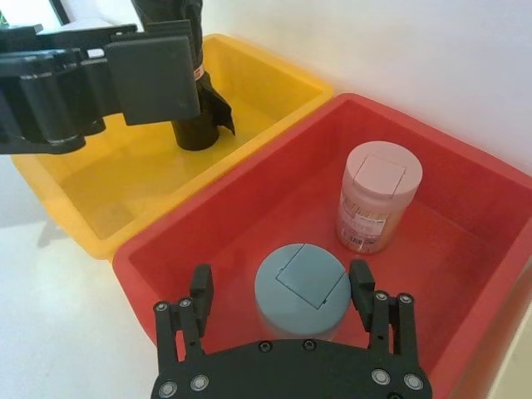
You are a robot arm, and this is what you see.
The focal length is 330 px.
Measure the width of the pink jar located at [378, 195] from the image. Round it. 2 inches
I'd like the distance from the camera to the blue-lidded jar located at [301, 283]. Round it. 6 inches
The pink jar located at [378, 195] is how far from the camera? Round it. 8 inches
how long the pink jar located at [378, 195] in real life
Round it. 3 inches
